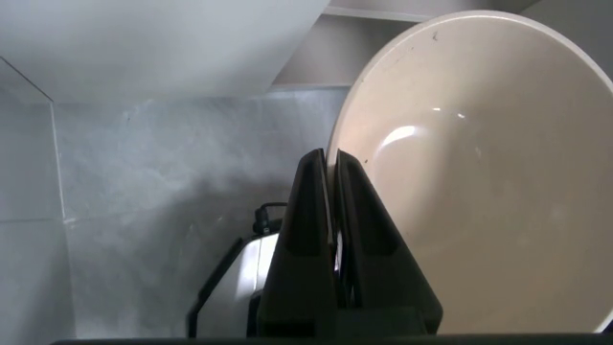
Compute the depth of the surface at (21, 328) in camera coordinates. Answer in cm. 45.0
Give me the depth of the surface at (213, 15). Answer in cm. 38.8
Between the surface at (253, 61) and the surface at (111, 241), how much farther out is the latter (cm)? 13.0
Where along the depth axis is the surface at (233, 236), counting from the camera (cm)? 77.6
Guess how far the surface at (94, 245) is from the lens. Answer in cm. 65.8
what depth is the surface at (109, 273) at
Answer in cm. 66.7
